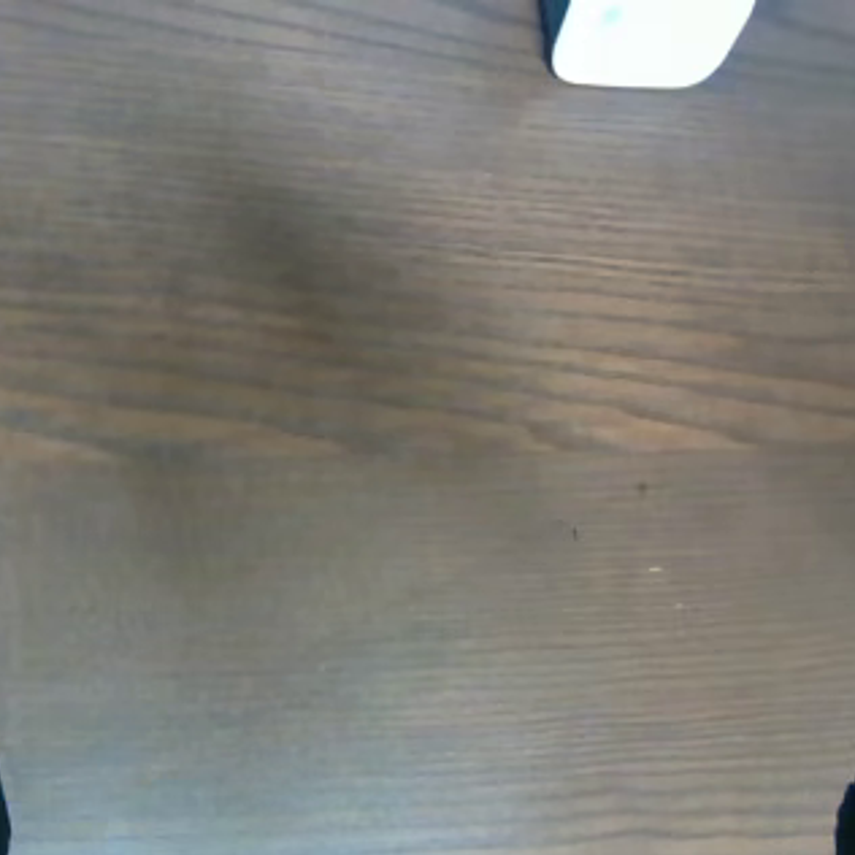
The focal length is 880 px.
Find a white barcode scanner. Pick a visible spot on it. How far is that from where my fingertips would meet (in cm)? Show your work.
Where the fingertips would meet: at (411, 799), depth ~ 9.5 cm
White barcode scanner: at (618, 52), depth ~ 41.0 cm
Forward = object depth - fingertip depth = 41.0 - 9.5 = 31.5 cm
Right of the fingertips ~ 9.4 cm
Down from the fingertips ~ -23.8 cm
Straight-line distance = sqrt(forward**2 + right**2 + down**2) = sqrt(31.5**2 + 9.4**2 + (-23.8)**2) = 40.6 cm
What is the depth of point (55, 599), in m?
0.32
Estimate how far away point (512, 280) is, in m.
0.39
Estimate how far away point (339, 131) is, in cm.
39.3
